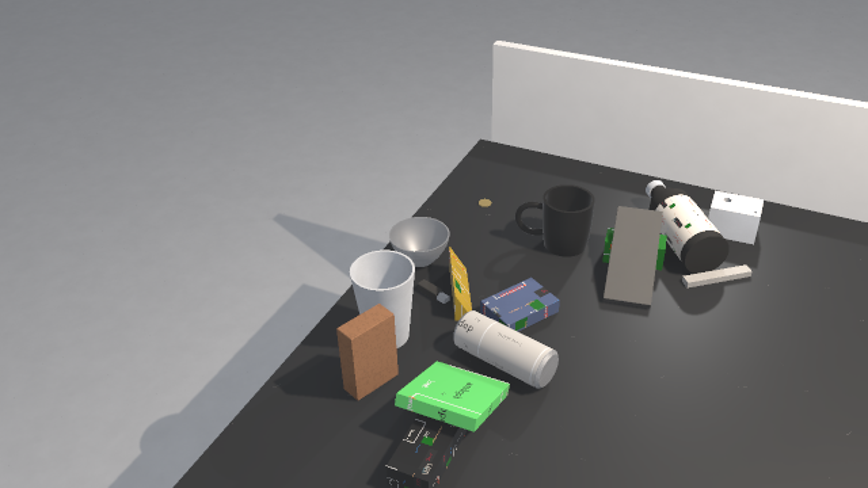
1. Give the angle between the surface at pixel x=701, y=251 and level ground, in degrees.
90°
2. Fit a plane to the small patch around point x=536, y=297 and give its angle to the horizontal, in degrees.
0°
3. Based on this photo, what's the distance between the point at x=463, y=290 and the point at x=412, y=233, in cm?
15.2 centimeters
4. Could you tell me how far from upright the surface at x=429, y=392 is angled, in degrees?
67°
